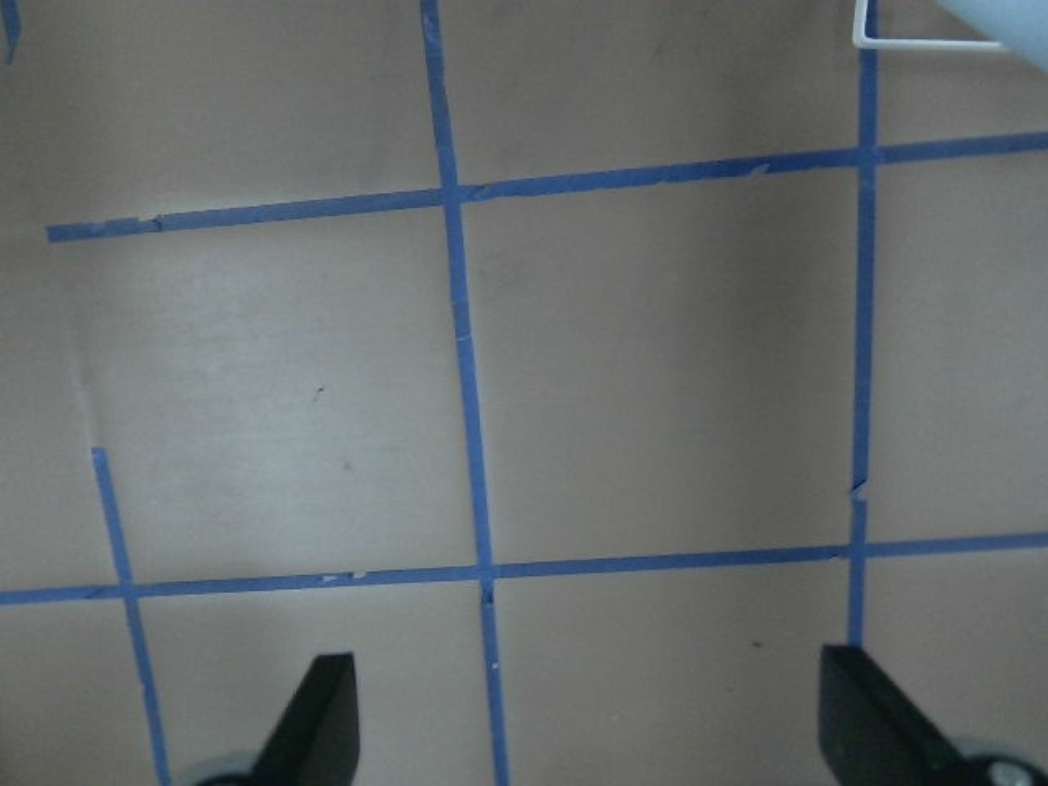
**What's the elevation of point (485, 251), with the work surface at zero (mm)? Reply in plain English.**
Its height is 0 millimeters.

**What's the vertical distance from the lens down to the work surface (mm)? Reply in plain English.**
It's 456 millimeters up.

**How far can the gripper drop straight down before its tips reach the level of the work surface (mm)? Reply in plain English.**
I'd estimate 314 millimeters.

